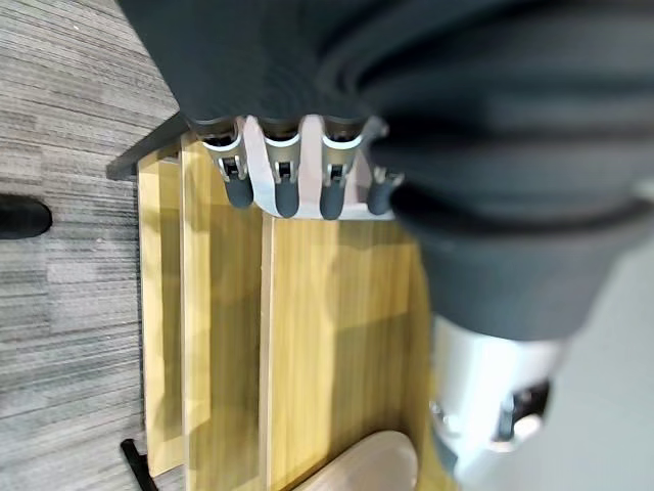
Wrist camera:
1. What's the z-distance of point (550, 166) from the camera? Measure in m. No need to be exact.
0.04 metres.
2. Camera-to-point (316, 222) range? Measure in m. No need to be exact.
0.28 metres.
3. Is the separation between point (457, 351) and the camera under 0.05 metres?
No.
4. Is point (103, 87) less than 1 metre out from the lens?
Yes.
